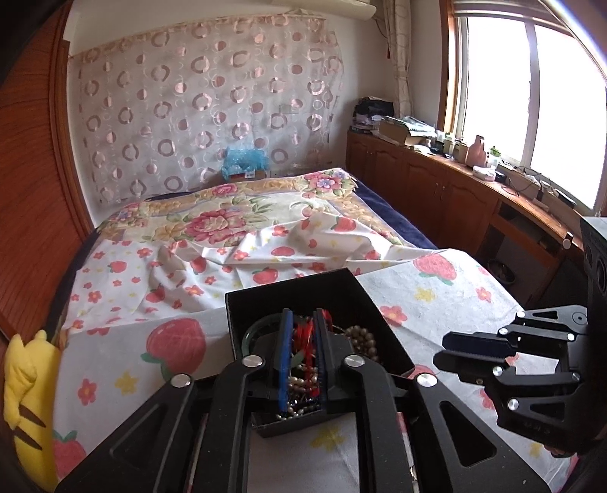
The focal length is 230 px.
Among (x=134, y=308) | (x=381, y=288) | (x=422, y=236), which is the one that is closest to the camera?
(x=381, y=288)

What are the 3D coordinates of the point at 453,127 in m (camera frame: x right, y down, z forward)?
(1.238, -1.070, 1.399)

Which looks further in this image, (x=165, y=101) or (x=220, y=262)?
(x=165, y=101)

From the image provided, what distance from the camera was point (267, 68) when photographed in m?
1.377

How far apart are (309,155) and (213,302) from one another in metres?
1.733

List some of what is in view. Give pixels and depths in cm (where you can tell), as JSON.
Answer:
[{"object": "yellow plush toy", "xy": [27, 379]}, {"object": "red cord bracelet", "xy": [305, 336]}, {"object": "black open box", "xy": [296, 281], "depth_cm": 22.5}]

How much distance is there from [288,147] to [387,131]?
0.836 metres

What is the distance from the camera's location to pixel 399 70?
4.466 ft

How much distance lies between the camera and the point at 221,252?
76.9 cm

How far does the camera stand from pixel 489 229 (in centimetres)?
98.8

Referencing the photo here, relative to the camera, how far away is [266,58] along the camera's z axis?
131.8 centimetres

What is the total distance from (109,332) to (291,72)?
202.3cm

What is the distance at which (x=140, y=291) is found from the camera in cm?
60.4

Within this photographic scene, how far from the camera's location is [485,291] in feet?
0.938

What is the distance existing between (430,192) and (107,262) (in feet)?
5.716

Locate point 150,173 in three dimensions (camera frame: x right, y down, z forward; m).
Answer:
(-1.252, -0.693, 1.518)

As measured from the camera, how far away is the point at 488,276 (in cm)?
31.2

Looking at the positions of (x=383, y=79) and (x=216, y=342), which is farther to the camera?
(x=383, y=79)
